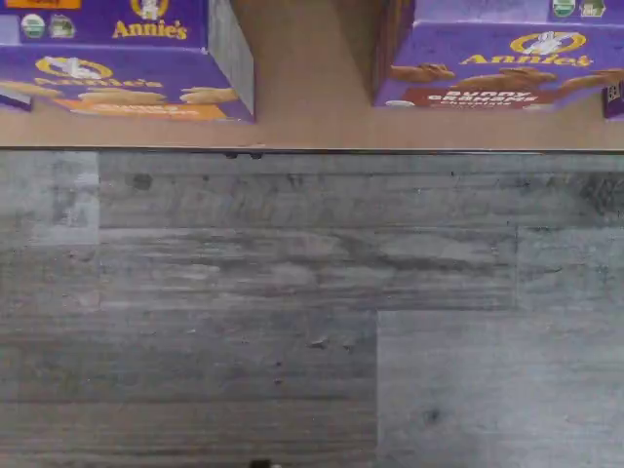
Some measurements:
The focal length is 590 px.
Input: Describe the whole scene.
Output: Purple Annie's boxes stand on a tan shelf along the top of the view, with a gap between the two main ones. Below the shelf edge is a grey wood-look plank floor with darker grain and a few small marks.
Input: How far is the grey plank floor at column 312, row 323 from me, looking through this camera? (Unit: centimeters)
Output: 53.1
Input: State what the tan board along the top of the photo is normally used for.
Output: Holding or displaying products
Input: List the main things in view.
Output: Purple boxes, a tan shelf, a grey plank floor
